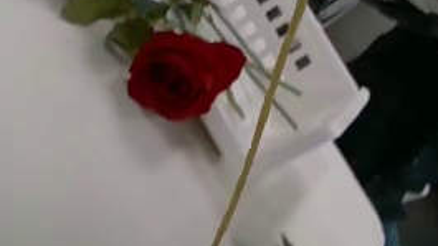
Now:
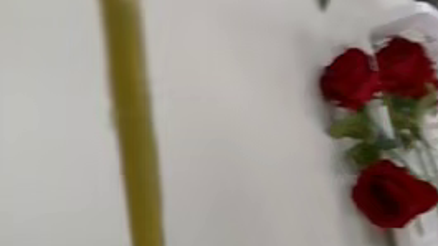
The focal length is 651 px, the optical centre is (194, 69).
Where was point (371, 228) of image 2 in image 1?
[169, 126]
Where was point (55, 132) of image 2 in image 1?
out of view
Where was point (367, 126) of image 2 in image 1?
out of view
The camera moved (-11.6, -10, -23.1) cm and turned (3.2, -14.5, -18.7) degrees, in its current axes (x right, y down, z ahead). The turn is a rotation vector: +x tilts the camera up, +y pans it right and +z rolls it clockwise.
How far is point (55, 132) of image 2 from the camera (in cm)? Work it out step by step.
Match in image 1: out of view, so can't triangulate
Estimated depth ≈ 44.4 cm
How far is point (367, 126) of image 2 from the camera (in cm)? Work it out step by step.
Match in image 1: out of view, so can't triangulate
Estimated depth ≈ 82.1 cm
